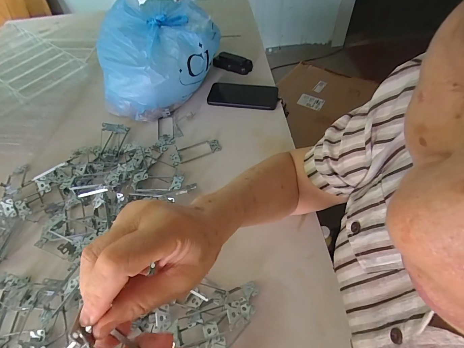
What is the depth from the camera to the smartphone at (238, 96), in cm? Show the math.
Edge pixels: (208, 93), (278, 99)
Real size parallel to the image plane ≈ 17.4 cm
Size in pixels = sqrt((278 - 208)^2 + (99 - 93)^2) = 70 px
Focal length ≈ 270 px
Depth = focal length * real size / size in pixels = 270 * 17.4 / 70 = 67.1 cm
